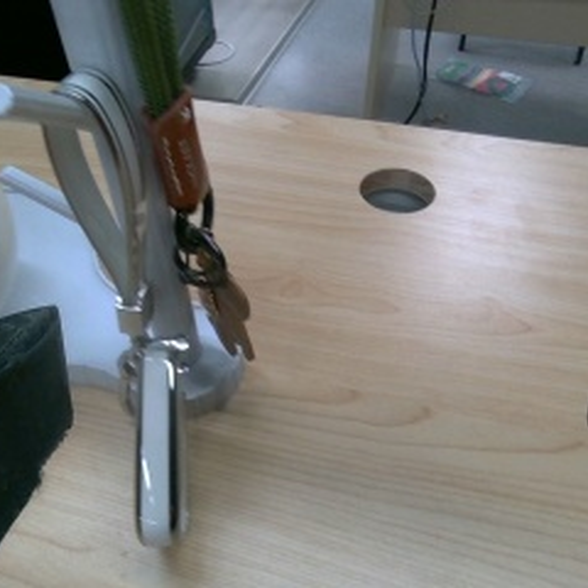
Depth to the silver-white carabiner clip, please. It's 18.0 cm away.
Which of the two, the peg or the green lanyard, is further from the camera? My answer is the green lanyard.
I need the width of the orange tag. 1.4 cm
